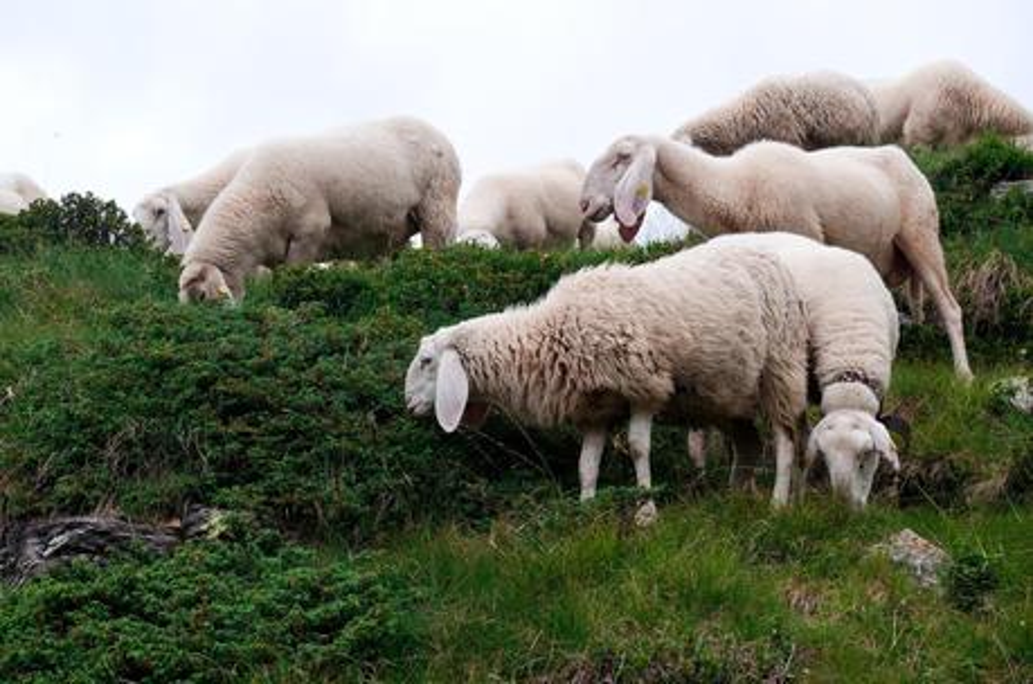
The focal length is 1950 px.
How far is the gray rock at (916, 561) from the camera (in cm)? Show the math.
Edges: (884, 539), (940, 583)
Actual size: about 31.0 cm
Size in the image = sqrt((940 - 884)^2 + (583 - 539)^2) = 71 px
Distance = focal length * actual size / size in the image = 1950 * 31.0 / 71 = 851.4 cm
